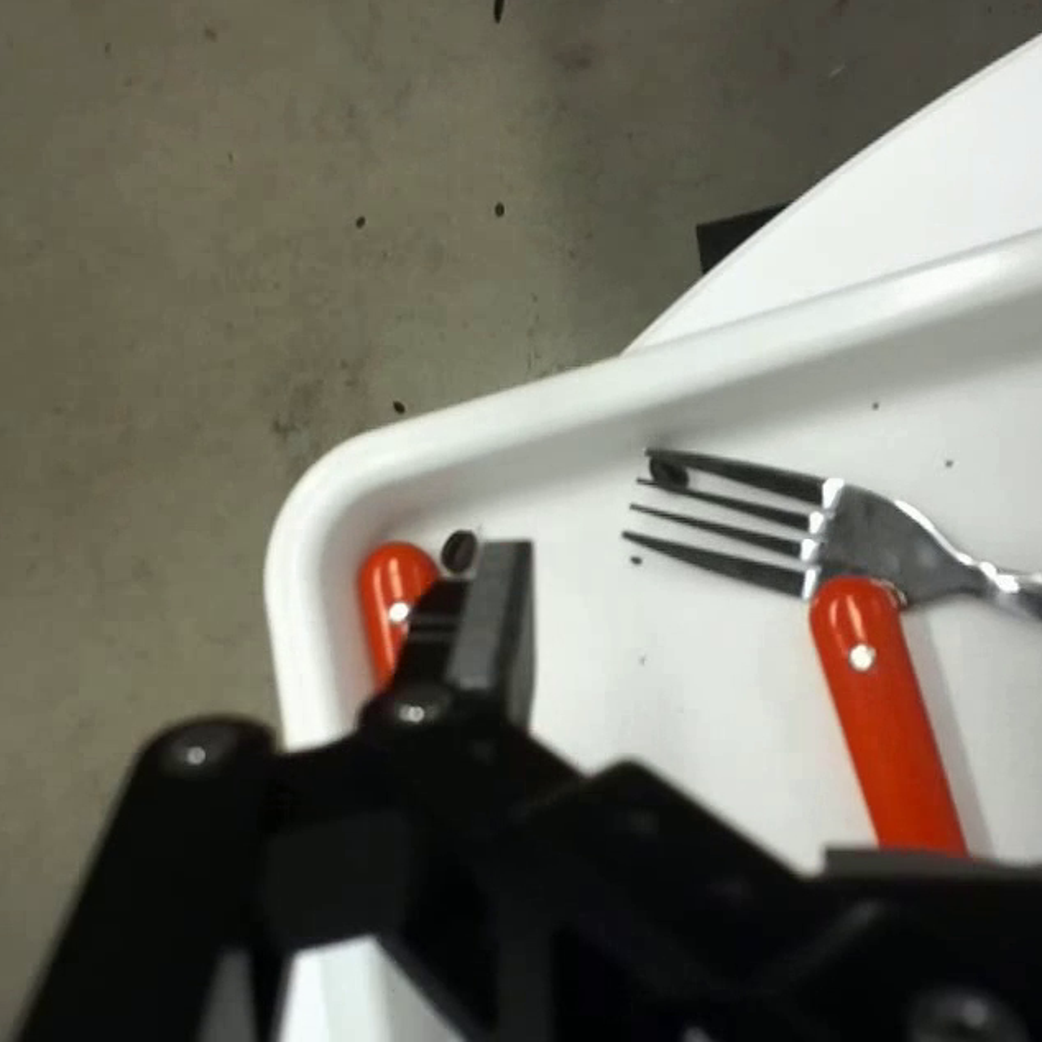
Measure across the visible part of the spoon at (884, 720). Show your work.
Real size: about 1.7 cm
Edges: (841, 733), (926, 709)
Size in the image = sqrt((926 - 841)^2 + (733 - 709)^2) = 88 px
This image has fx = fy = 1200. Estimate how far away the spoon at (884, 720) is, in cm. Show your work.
Distance from the camera = focal length * real size / size in the image = 1200 * 1.7 / 88 = 23.2 cm
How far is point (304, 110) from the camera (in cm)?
120.7
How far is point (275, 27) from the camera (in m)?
1.240
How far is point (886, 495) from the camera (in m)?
0.253
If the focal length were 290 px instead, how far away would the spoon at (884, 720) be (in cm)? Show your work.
Distance from the camera = focal length * real size / size in the image = 290 * 1.7 / 88 = 5.6 cm
